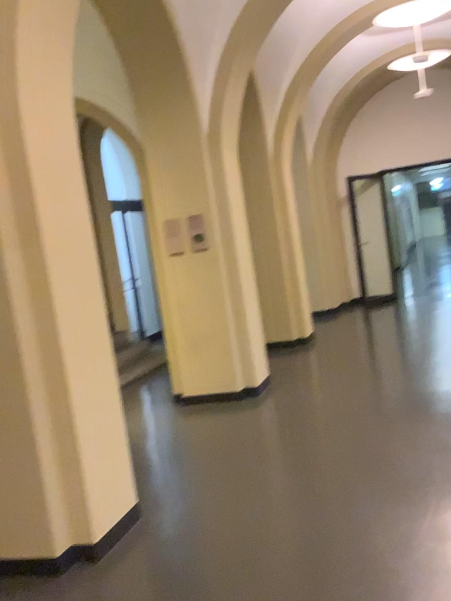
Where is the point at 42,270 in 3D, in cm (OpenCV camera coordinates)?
(-86, -14, 347)

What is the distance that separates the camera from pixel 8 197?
3.41 metres

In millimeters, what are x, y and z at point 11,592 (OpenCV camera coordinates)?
(-964, 1316, 3312)

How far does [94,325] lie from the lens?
12.0ft

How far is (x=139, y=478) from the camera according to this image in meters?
4.52

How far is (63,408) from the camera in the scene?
11.6ft

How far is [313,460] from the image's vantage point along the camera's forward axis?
4536 millimetres

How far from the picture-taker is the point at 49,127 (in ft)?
11.7

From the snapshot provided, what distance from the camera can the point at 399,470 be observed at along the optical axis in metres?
4.14

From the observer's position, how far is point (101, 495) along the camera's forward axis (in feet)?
12.2

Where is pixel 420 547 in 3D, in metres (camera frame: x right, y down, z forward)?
(0.84, 1.06, 3.17)

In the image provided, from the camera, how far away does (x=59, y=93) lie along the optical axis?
365 cm
